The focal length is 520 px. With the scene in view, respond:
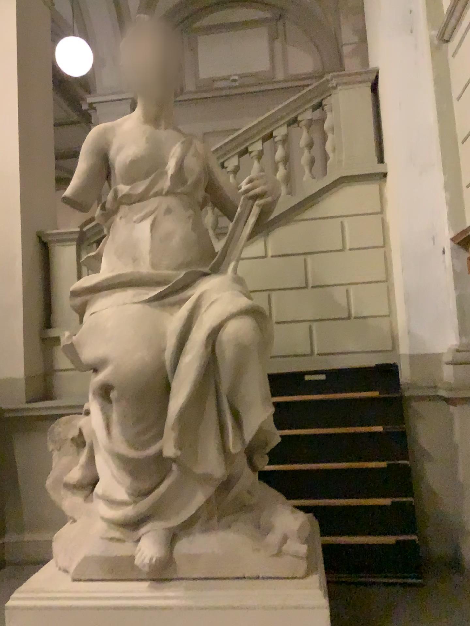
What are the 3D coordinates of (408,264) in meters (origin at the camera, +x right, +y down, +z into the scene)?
(1.42, -0.34, 4.23)

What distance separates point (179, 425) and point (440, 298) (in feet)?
8.48

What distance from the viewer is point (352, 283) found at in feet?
14.8

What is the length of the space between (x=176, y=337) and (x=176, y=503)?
84 centimetres

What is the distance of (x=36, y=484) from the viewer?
4367 millimetres

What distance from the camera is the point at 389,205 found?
14.2 feet

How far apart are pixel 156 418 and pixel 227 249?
1017 mm

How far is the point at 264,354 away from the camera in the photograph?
300 centimetres

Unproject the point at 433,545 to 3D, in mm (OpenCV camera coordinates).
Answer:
(1500, 1801, 3928)

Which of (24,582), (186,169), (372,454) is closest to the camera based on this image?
(24,582)

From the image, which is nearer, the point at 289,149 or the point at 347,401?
the point at 347,401

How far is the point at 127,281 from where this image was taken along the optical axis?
289 cm

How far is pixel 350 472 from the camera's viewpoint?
12.7 feet

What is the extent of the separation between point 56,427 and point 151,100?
2.11m

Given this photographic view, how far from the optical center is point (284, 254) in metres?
4.60

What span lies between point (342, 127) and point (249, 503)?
3.38 meters

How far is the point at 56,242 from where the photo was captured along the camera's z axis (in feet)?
16.0

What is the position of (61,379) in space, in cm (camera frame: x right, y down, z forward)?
(-158, 67, 478)

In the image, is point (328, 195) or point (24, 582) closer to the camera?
point (24, 582)

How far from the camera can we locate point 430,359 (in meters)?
4.09

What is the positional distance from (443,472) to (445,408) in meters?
0.48

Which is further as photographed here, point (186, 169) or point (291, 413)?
point (291, 413)

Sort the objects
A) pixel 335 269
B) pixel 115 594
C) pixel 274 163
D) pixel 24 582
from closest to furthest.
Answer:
pixel 115 594 → pixel 24 582 → pixel 335 269 → pixel 274 163
